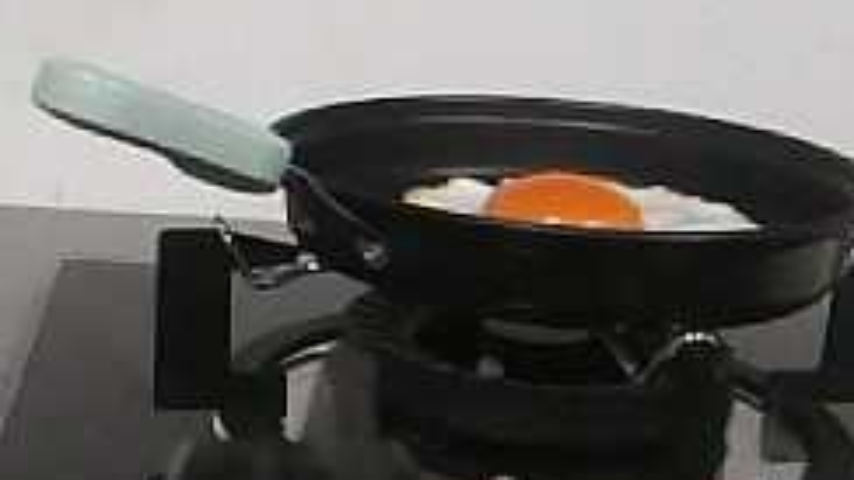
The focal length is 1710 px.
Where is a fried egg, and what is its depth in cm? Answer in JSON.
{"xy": [568, 194], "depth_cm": 45.7}
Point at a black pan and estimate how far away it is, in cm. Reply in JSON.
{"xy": [708, 275], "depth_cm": 39.3}
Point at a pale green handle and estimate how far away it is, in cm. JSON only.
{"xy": [218, 145], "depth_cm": 38.9}
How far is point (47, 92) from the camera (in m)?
0.373
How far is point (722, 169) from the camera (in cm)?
51.2
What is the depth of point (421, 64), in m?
0.741
